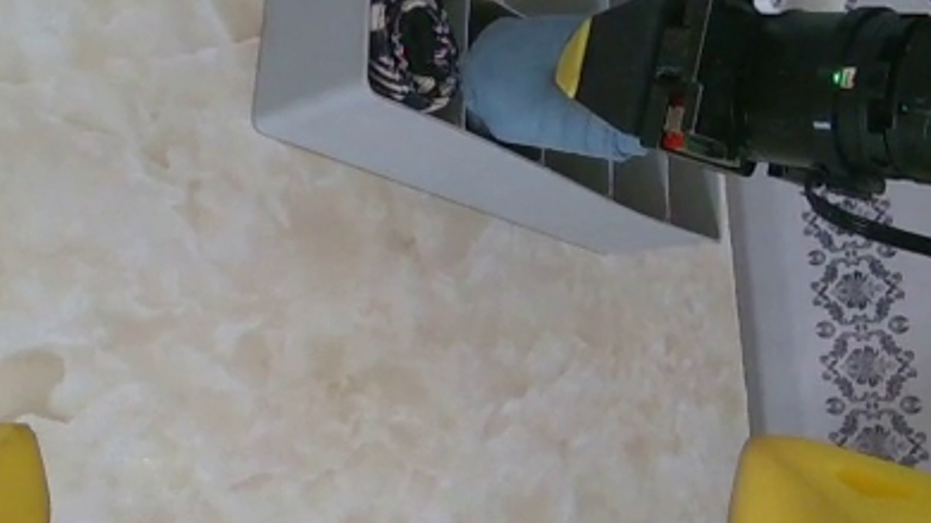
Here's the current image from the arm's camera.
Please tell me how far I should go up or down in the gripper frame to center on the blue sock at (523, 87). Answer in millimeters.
down 94 mm

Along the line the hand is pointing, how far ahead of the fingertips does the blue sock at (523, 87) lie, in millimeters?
approximately 323 mm

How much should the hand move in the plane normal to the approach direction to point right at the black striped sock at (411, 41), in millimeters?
right 9 mm; down 69 mm

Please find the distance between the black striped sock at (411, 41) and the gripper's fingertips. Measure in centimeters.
approximately 32.2 cm

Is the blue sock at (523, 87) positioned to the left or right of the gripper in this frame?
right

